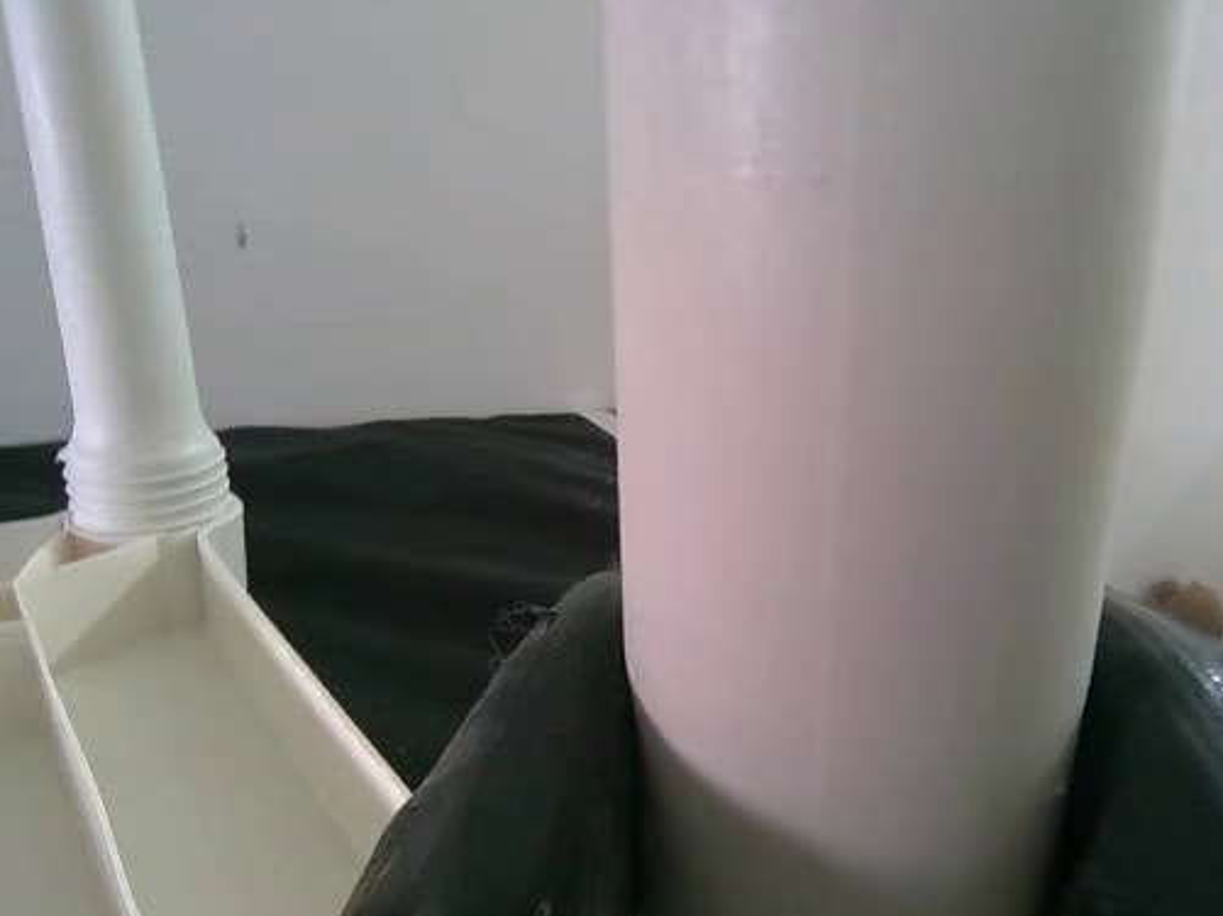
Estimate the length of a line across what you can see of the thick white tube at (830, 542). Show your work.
Real size ≈ 3.2 cm
Opposite edges: (623, 542), (1102, 542)
Size in the image = 1102 - 623 = 479 px
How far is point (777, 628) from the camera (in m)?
0.06
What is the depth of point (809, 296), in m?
0.06
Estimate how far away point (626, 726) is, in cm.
7.0
